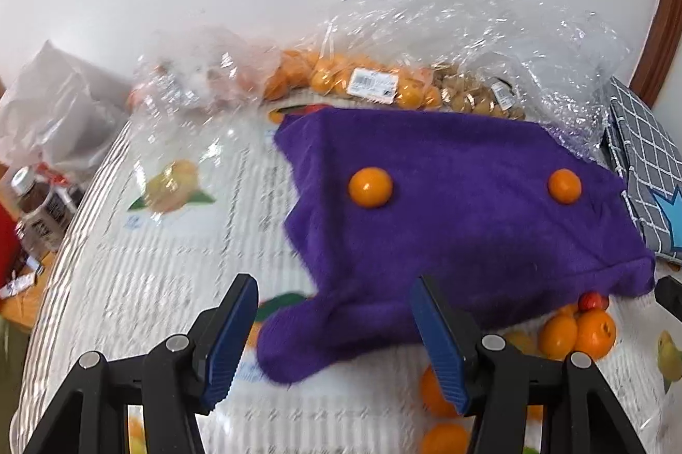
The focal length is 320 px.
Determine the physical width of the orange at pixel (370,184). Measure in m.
approx. 0.036m
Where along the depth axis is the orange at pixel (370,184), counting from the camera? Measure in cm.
approx. 25.1cm
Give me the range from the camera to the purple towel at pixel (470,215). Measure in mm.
approx. 267mm
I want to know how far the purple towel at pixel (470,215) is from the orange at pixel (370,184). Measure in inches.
approx. 3.9in
